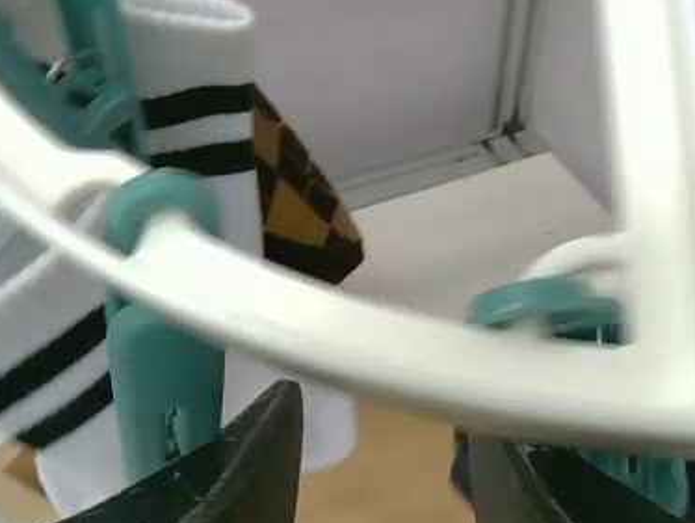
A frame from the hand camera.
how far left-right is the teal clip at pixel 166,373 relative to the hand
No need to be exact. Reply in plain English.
Laterally, the teal clip at pixel 166,373 lies away from the gripper tips by 0.03 m to the left.

